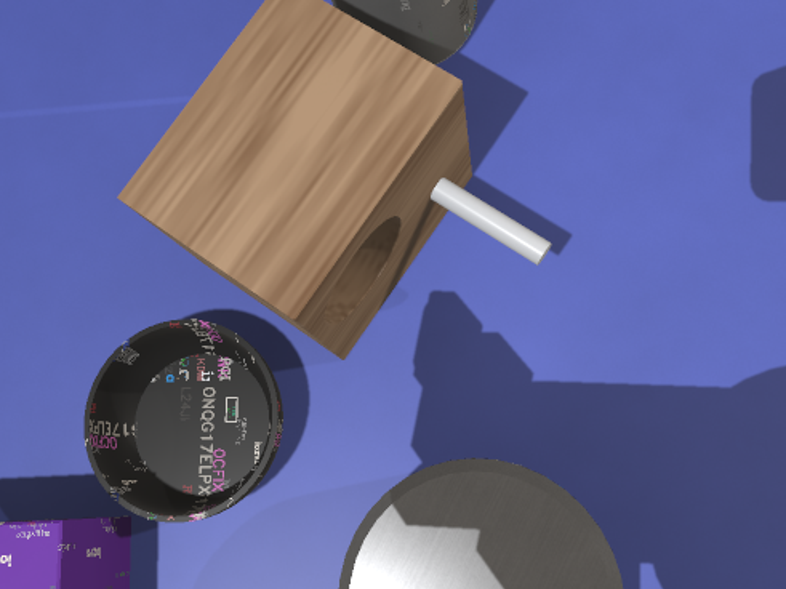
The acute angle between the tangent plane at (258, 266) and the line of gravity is 90 deg.
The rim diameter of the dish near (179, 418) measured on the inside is 6.3 cm.
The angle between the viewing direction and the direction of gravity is 14 deg.
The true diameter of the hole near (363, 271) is 4.0 cm.
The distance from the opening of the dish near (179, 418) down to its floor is 2.3 cm.
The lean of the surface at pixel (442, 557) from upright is 90 deg.
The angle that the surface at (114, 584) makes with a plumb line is 0 deg.
